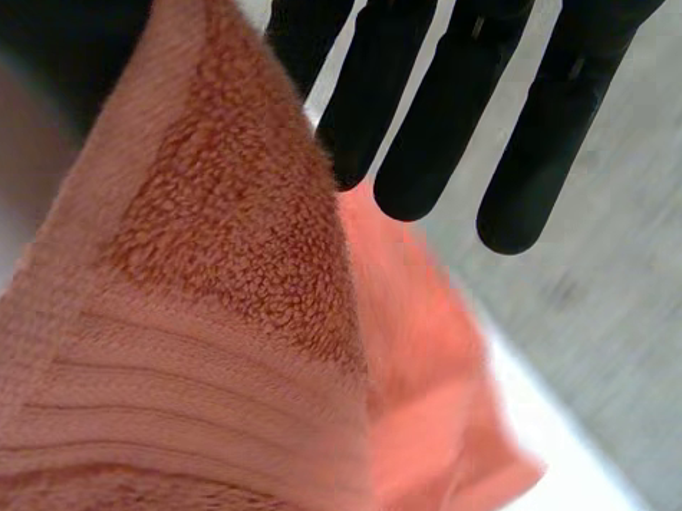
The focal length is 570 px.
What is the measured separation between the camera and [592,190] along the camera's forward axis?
20.03 inches

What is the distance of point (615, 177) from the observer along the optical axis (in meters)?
0.499

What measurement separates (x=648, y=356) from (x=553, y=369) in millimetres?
79

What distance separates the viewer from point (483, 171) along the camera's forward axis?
561 mm

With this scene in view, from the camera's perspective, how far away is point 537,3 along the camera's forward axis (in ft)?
1.744

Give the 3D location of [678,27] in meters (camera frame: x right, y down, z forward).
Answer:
(0.284, -0.192, 0.472)

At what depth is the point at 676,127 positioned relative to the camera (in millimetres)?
474

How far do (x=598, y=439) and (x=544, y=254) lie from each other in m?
0.170

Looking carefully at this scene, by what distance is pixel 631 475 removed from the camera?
0.492m

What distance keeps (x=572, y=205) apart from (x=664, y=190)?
7.4cm

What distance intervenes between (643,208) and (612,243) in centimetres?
3.9

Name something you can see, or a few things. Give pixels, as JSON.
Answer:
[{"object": "towel", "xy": [190, 371]}]

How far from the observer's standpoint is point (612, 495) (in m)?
0.455

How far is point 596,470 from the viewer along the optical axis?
0.470 metres

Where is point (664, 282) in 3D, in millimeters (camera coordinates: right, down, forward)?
(272, 22, 480)
